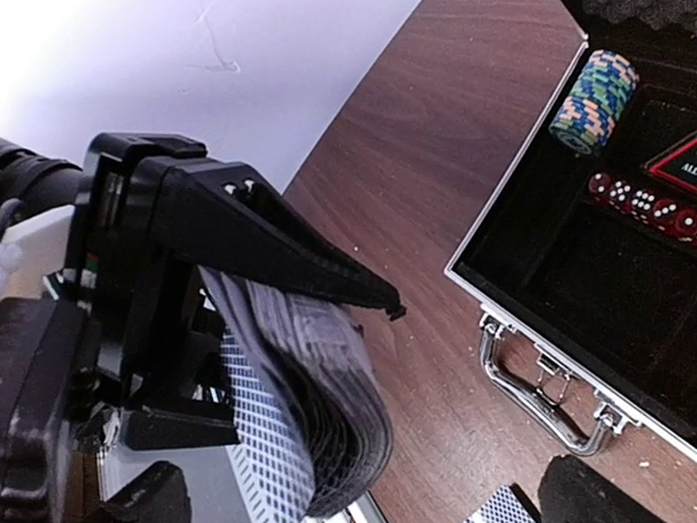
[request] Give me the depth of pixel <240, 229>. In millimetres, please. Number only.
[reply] 118
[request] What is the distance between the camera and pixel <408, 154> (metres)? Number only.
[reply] 0.433
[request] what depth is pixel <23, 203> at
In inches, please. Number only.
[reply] 4.9
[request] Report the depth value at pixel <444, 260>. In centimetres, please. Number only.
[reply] 35.1
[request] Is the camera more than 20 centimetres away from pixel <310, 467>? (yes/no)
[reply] no
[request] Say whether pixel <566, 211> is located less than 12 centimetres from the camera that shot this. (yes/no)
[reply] no
